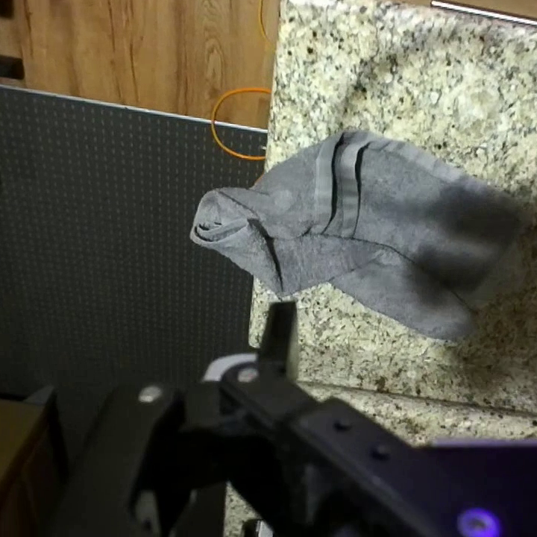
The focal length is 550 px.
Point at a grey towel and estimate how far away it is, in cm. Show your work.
Pixel: (365, 218)
Opposite edges: (232, 188), (516, 266)
Span in pixels = sqrt((516 - 232)^2 + (266 - 188)^2) = 295 px
Actual span ≈ 38.0 cm
Distance = focal length * actual span / span in pixels = 550 * 38.0 / 295 = 70.8 cm
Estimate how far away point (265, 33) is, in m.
1.409
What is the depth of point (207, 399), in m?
0.114
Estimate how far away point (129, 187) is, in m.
1.593
